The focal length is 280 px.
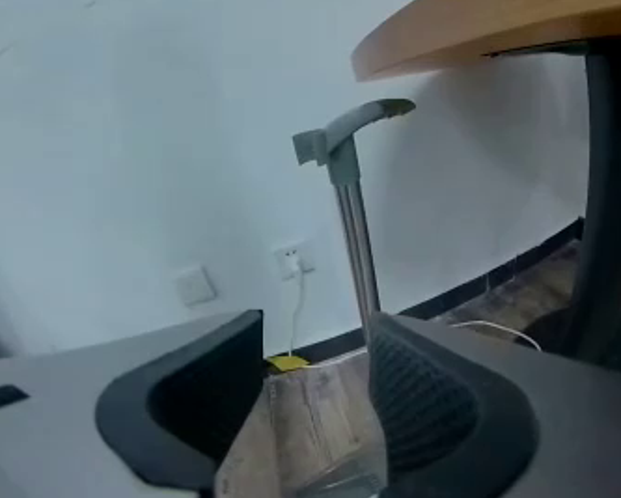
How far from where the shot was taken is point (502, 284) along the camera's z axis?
87.2cm

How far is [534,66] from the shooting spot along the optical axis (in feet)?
1.779

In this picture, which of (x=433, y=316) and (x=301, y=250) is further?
(x=433, y=316)

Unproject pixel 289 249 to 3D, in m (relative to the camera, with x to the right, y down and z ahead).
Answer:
(-0.047, 0.001, 0.653)

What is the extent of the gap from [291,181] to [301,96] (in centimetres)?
17.9

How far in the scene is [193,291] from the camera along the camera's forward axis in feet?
2.168

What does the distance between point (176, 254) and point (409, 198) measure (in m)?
0.562

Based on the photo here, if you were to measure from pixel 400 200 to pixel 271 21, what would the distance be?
0.489 m

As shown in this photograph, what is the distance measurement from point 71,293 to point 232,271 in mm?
429

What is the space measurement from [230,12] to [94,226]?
0.538m

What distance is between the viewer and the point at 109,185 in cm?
50.5

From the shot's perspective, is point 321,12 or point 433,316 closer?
point 321,12

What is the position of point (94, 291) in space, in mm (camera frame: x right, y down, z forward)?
(-532, 130, 613)

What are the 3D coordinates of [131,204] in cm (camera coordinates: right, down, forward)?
(-38.0, -8.0, 53.3)

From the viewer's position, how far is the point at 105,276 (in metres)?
0.600

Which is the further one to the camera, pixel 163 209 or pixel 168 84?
pixel 163 209

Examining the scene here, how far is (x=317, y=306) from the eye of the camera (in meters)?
0.749

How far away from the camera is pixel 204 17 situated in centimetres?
38.6

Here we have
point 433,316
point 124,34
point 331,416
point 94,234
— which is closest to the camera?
point 124,34

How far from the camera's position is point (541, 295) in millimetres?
801

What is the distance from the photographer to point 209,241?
60.7cm

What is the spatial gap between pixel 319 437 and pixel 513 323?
64.3 centimetres

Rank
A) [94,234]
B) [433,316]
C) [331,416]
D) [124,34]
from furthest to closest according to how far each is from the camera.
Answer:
[433,316] > [331,416] > [94,234] > [124,34]
